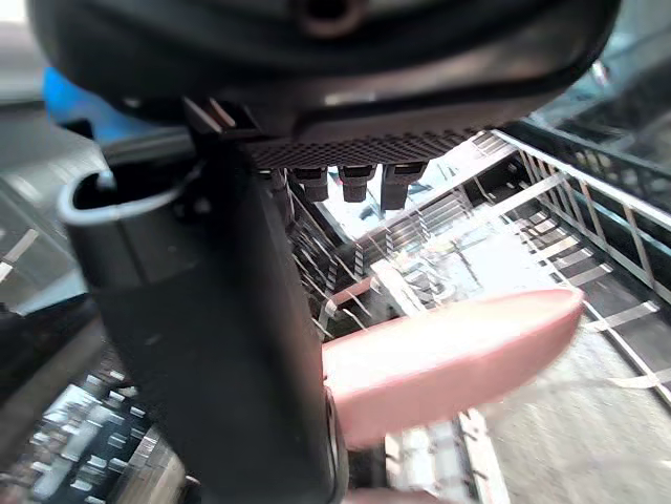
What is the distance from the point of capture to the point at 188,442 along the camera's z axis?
6.1cm

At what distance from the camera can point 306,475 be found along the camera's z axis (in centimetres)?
7.1

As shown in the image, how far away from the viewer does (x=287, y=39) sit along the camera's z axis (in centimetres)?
3.9

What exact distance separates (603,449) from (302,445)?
2.178ft

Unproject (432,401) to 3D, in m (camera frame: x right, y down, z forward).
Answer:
(0.039, 0.061, 0.134)

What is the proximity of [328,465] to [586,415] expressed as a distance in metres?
0.68

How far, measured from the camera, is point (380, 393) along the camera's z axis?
0.13 meters

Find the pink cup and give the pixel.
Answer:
[452,357]

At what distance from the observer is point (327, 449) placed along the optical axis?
0.255 feet

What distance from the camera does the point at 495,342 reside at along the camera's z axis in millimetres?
142

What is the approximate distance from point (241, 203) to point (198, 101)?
1.6cm

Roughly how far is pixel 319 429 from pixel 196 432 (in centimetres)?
2.7

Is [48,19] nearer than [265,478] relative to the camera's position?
Yes

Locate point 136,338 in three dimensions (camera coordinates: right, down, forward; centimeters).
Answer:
(-3.2, 1.3, 5.0)

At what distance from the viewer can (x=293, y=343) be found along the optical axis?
0.210 feet

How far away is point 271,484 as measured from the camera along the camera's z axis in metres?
0.07
